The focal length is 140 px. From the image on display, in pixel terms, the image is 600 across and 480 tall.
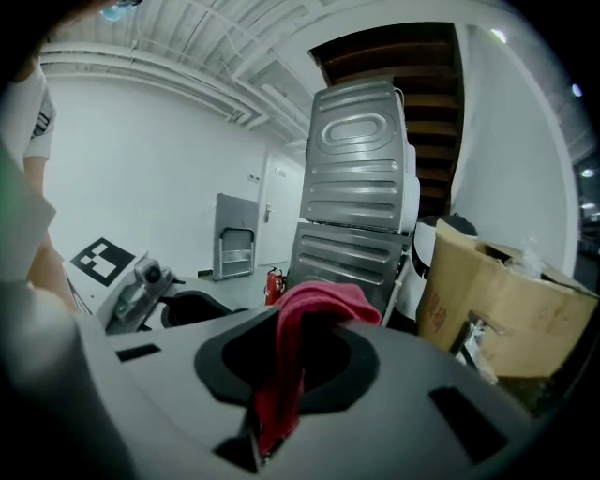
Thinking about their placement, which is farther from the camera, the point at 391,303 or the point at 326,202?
the point at 326,202

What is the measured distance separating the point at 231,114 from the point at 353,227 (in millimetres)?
2170

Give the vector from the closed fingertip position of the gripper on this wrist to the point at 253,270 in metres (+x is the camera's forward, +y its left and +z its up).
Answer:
(1.981, 0.581, -0.415)

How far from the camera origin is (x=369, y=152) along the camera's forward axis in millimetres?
502

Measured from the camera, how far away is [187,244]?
1.55 metres

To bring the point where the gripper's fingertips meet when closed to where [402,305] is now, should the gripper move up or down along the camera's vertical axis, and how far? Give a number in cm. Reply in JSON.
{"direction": "down", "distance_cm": 46.3}

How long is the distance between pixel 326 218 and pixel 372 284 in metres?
0.35

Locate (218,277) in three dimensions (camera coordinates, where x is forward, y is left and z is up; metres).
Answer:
(1.635, 0.920, -0.469)

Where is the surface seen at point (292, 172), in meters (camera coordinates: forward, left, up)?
(2.680, 0.005, 1.361)

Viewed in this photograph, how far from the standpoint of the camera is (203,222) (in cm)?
166.1

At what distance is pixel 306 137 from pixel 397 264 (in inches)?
95.99

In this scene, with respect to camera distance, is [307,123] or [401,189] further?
[307,123]

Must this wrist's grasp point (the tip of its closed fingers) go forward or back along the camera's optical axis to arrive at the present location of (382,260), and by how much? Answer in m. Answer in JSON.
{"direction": "forward", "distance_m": 0.386}

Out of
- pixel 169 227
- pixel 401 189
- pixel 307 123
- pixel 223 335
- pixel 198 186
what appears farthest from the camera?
pixel 307 123

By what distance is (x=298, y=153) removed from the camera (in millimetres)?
2643

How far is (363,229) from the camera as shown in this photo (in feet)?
1.82

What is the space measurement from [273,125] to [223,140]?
0.85m

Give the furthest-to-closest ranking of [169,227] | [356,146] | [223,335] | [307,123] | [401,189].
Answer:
[307,123] → [169,227] → [356,146] → [401,189] → [223,335]

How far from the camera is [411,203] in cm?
44.6

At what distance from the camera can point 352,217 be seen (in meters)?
0.56

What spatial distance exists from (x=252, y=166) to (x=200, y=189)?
894mm

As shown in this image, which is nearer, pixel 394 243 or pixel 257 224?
pixel 394 243

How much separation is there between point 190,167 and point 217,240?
975mm

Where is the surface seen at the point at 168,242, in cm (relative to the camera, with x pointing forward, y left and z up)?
(136.4, 146.8, -3.0)

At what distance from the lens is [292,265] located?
30.35 inches

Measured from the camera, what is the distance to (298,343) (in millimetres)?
96

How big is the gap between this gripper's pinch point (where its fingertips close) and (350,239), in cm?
53.4
